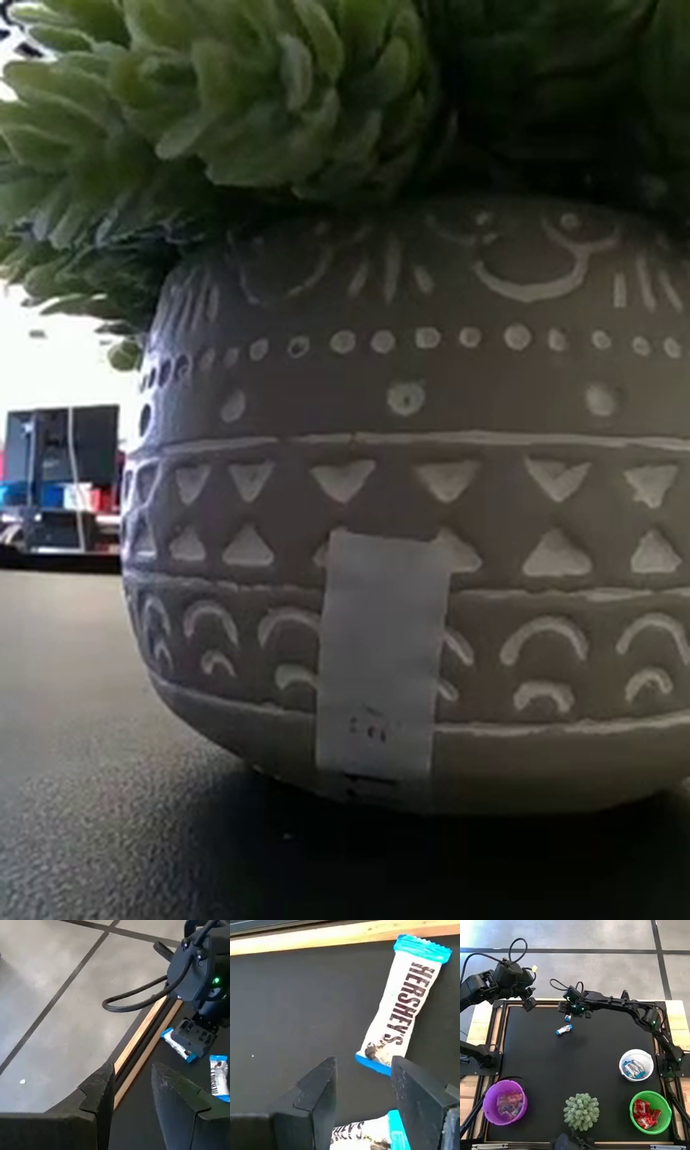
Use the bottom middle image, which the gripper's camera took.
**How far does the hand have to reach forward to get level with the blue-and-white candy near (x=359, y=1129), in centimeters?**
Measured along the approach axis, the fingertips are short of the blue-and-white candy near (x=359, y=1129) by 2.3 cm.

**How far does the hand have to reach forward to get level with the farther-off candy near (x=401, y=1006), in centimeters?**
Measured along the approach axis, the fingertips are short of the farther-off candy near (x=401, y=1006) by 3.6 cm.

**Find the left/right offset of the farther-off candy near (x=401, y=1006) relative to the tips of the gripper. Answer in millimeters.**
With respect to the gripper tips, the lateral displacement of the farther-off candy near (x=401, y=1006) is 23 mm right.

